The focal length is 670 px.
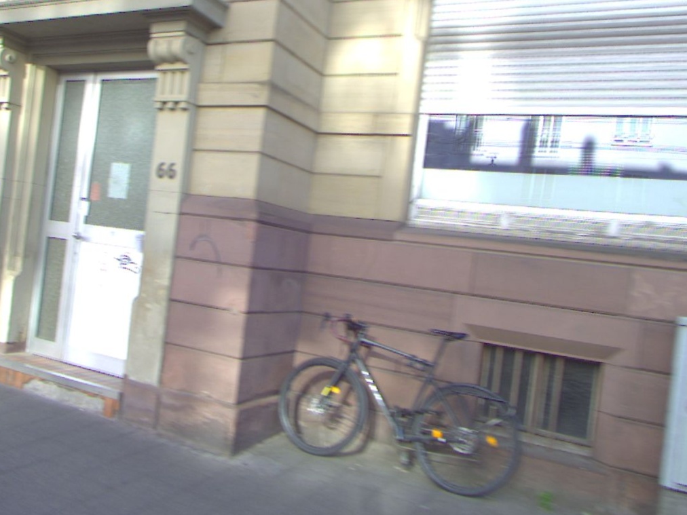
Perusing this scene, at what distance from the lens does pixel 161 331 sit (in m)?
4.95

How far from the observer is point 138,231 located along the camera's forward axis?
18.0 feet

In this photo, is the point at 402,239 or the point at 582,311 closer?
the point at 582,311

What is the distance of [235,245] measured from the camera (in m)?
4.77

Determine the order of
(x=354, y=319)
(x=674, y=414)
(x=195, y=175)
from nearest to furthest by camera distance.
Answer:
1. (x=674, y=414)
2. (x=195, y=175)
3. (x=354, y=319)

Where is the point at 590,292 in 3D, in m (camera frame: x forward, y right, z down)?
(4.75, 1.62, 0.22)

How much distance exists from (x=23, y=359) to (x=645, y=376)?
5088mm

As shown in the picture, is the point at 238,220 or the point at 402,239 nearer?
the point at 238,220

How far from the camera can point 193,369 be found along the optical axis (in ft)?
15.8

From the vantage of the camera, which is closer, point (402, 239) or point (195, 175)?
point (195, 175)

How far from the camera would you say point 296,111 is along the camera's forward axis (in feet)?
17.5

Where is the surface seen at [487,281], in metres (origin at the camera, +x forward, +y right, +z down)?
(5.00, 1.01, 0.17)

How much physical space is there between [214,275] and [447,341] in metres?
1.77

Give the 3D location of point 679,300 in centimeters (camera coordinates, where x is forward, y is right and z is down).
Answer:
(459, 209, 26)

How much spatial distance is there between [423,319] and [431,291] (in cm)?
22

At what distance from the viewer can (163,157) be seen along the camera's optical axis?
5017mm

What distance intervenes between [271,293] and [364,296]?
0.76 meters

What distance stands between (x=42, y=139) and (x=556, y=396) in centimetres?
482

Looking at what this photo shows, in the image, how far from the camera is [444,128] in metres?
5.47

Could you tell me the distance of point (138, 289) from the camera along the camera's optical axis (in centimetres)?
503

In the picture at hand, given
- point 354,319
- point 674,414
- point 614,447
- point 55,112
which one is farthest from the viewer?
point 55,112

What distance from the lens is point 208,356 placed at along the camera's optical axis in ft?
15.7

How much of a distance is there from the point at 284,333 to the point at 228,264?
2.72 feet
